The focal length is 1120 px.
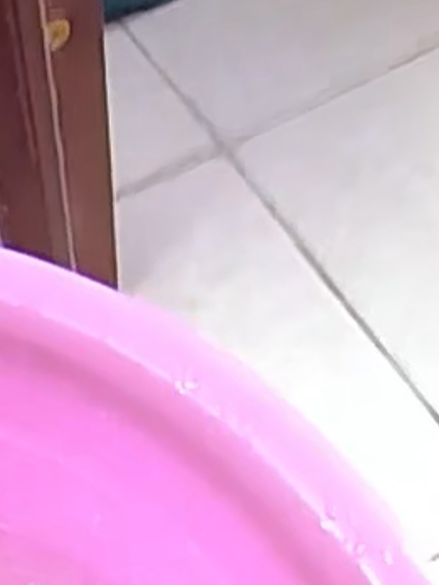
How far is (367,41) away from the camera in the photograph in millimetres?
846

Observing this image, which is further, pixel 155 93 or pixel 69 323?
pixel 155 93

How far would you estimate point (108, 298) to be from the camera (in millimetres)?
326

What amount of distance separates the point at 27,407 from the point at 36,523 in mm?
64

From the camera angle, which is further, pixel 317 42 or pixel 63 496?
pixel 317 42

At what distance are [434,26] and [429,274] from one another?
8.80 inches

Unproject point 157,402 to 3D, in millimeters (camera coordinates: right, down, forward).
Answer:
(-17, 30, 307)

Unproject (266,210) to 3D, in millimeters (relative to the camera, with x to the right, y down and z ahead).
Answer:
(30, -53, 740)

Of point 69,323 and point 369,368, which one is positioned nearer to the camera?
point 69,323

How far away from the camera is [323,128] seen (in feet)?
2.583

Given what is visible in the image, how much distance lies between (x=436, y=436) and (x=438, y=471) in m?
0.023

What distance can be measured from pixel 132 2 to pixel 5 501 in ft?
1.728

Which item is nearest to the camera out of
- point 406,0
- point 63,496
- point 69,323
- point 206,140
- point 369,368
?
point 69,323

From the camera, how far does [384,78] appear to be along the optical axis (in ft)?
2.700

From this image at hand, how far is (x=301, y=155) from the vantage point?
77.3 centimetres

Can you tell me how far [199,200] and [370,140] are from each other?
0.127 m

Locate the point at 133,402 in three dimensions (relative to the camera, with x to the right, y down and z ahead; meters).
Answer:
(-0.024, 0.031, 0.314)

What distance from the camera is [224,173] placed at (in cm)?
75.7

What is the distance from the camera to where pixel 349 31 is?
85.1 cm

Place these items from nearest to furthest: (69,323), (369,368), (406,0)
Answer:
(69,323), (369,368), (406,0)

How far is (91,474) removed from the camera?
1.175 ft

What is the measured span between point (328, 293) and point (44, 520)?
1.187 feet

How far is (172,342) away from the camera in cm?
31.8
